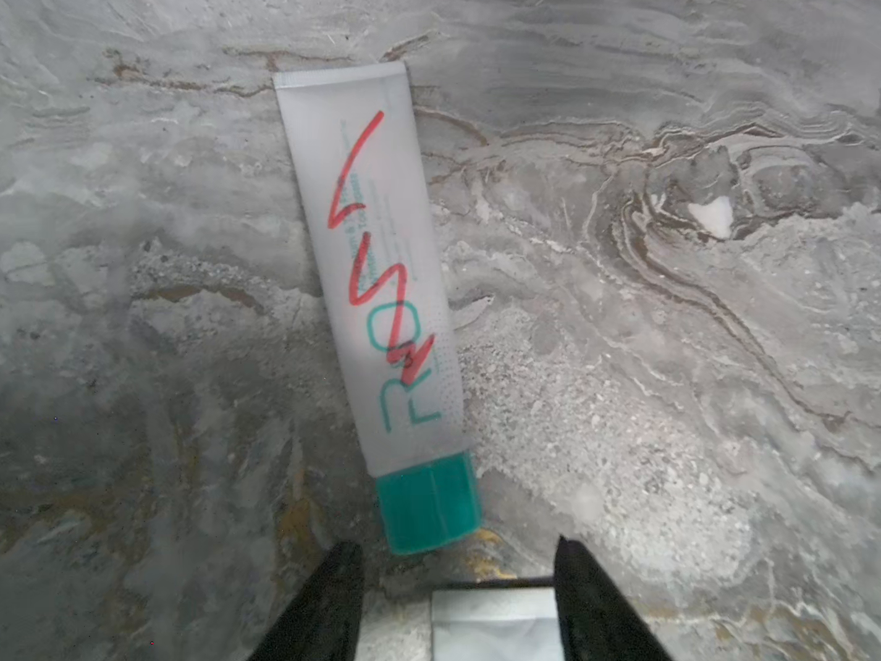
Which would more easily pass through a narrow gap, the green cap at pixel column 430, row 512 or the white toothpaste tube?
the green cap
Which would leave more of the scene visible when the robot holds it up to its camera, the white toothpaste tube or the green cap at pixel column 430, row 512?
the green cap
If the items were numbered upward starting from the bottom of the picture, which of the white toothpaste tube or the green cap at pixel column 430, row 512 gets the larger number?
the white toothpaste tube
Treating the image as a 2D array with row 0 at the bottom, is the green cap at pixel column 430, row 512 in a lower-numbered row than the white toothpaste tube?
yes
